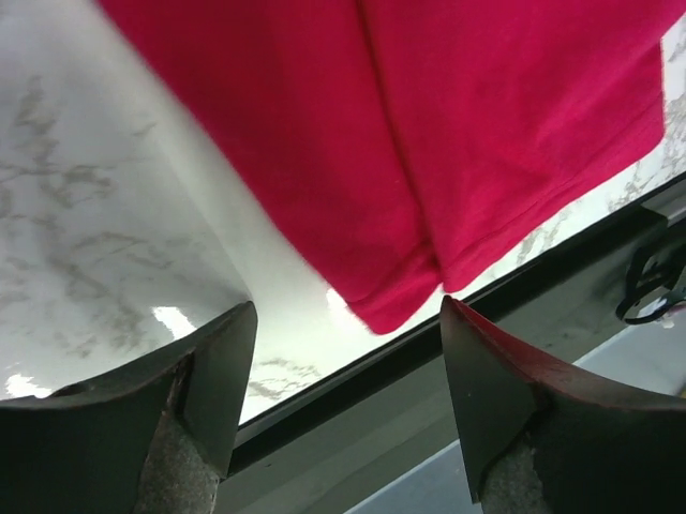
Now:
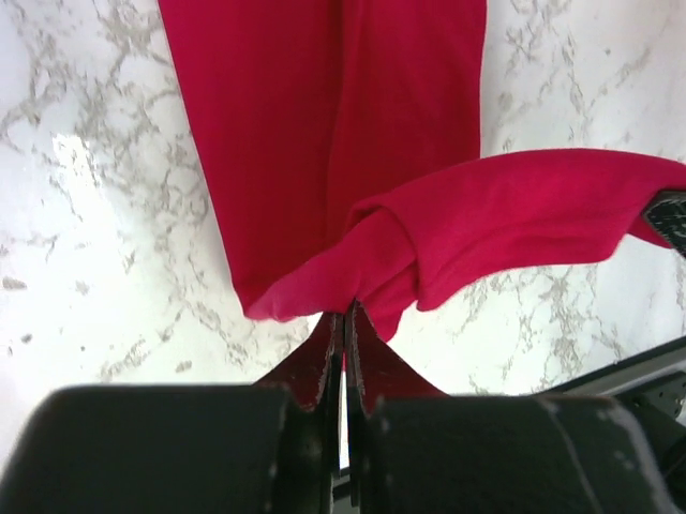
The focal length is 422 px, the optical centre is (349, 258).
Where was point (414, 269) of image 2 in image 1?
moved
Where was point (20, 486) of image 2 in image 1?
on the gripper
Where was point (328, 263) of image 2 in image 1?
moved
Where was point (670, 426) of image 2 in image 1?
out of view
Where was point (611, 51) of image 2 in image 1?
out of view
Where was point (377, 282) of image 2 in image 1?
moved
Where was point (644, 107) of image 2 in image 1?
out of view
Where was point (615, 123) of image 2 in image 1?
out of view
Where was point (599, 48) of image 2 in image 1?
out of view
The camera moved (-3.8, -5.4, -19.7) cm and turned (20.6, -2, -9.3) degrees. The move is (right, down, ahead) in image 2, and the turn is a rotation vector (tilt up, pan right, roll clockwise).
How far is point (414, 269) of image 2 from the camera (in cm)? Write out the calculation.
Same point in image 1: it moved, so can't triangulate
Depth by eye ≈ 15.7 cm
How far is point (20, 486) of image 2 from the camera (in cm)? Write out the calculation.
Same point in image 1: it moves with the camera, so can't triangulate
Depth by eye ≈ 3.0 cm
